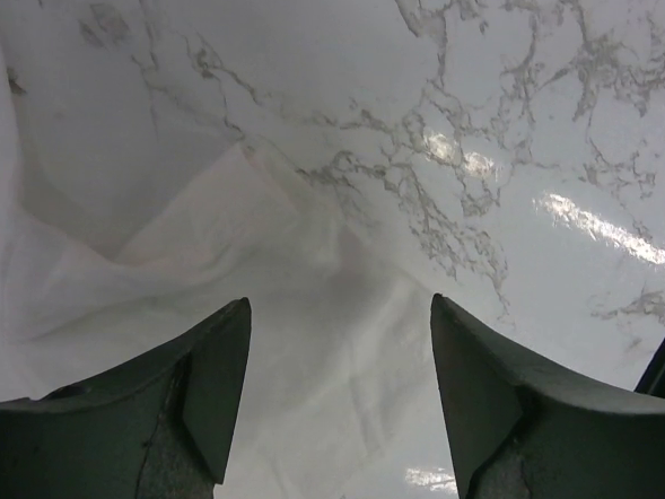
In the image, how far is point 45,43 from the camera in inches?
5.21

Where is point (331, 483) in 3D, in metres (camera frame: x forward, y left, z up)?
(0.196, 0.000, -0.105)

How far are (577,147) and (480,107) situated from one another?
0.05 m

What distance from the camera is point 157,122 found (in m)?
0.14

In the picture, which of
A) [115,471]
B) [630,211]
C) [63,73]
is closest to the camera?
[115,471]

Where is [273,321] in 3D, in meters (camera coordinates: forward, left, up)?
(0.171, 0.022, -0.028)

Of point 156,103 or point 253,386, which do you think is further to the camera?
point 253,386

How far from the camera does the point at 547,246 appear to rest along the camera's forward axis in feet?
0.63

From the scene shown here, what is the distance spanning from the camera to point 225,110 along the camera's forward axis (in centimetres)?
14.8

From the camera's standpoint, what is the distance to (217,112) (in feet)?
0.48

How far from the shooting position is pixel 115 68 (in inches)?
5.43

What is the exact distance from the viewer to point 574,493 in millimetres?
60

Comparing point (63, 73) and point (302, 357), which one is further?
point (302, 357)

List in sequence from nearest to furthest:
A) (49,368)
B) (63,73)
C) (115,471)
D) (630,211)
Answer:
1. (115,471)
2. (63,73)
3. (49,368)
4. (630,211)

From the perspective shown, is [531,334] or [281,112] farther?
[531,334]

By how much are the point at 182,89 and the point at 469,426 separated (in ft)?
0.43

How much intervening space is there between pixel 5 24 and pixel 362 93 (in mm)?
109

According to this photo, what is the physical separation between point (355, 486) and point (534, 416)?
0.511 feet

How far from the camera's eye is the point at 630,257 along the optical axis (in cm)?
20.4

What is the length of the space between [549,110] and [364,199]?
0.276 ft

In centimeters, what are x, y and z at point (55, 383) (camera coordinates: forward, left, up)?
(15.7, 9.8, -4.7)

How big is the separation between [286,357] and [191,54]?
0.371 feet

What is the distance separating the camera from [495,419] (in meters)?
0.09
